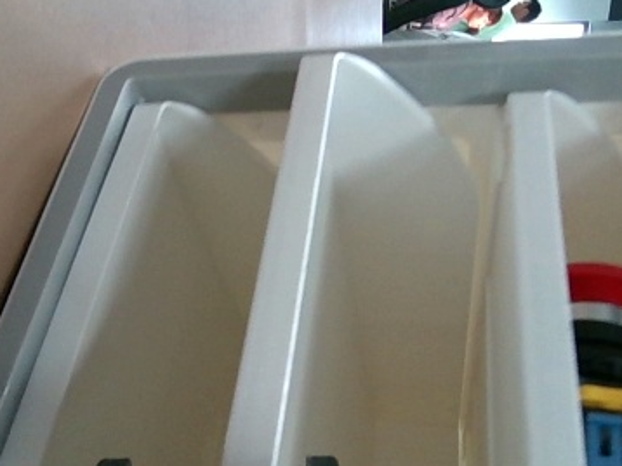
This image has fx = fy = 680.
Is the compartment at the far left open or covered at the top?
Open at the top
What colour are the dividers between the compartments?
The dividers are white or pale grey.
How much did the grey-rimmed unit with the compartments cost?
The photo can't tell us what it cost.
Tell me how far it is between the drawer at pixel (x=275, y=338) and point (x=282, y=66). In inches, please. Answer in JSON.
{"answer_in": 4.3}
